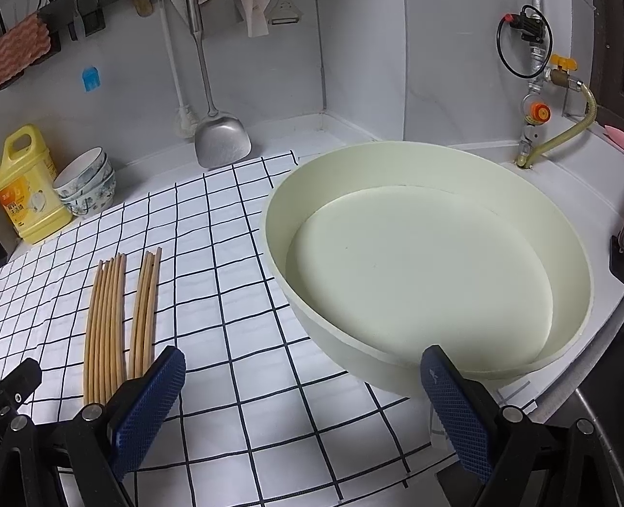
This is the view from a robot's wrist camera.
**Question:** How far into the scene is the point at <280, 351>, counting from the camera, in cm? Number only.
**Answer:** 22.5

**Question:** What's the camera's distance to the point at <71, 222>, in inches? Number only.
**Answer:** 17.2

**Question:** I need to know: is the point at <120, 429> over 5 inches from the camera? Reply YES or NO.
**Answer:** NO

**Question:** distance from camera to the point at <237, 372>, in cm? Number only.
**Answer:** 21.2

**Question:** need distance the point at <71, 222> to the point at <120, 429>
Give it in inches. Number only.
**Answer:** 22.6

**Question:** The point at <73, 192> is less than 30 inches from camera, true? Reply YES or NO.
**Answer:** YES

